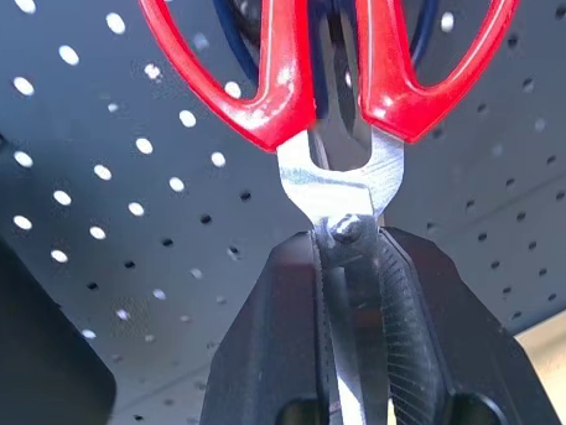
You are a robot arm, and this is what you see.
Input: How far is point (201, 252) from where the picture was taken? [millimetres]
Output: Depth: 240 millimetres.
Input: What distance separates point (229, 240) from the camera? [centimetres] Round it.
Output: Close to 24 centimetres.
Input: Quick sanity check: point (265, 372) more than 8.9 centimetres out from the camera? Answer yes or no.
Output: no
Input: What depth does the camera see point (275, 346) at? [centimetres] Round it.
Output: Looks like 7 centimetres.
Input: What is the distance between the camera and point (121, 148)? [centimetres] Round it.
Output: That's 21 centimetres.
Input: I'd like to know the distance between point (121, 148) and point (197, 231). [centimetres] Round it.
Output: ~5 centimetres
